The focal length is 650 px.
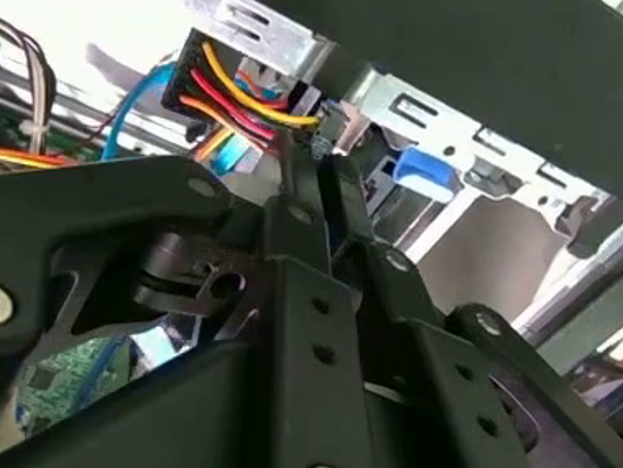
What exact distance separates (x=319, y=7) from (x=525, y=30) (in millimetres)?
45

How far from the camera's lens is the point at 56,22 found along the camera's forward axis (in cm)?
29.4

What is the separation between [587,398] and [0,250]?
0.52 m

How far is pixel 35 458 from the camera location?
60 millimetres

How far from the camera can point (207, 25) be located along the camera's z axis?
5.39 inches

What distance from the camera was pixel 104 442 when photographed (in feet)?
0.21

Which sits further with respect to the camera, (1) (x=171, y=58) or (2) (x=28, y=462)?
(1) (x=171, y=58)

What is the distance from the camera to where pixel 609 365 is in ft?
1.66

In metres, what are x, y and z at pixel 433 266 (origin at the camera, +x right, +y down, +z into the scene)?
(0.055, 0.015, 0.302)

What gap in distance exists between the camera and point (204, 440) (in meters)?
0.07

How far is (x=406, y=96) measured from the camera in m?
0.15

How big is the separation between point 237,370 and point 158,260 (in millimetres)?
32

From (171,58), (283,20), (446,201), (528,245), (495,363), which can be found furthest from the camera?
(171,58)

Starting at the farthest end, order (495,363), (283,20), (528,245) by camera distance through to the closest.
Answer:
(528,245) > (283,20) > (495,363)

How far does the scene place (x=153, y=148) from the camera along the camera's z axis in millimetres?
341

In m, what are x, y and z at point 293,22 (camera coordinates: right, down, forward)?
(-0.004, -0.045, 0.138)

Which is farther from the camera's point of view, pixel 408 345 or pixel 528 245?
pixel 528 245

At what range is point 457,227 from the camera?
0.29 metres

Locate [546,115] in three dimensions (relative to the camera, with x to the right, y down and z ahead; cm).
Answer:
(5.5, -2.8, 15.7)

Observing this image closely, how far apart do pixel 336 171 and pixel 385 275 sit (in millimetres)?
39

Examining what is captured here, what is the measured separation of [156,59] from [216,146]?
78mm

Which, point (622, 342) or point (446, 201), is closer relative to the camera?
point (446, 201)

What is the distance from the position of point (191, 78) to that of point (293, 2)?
1.70 inches
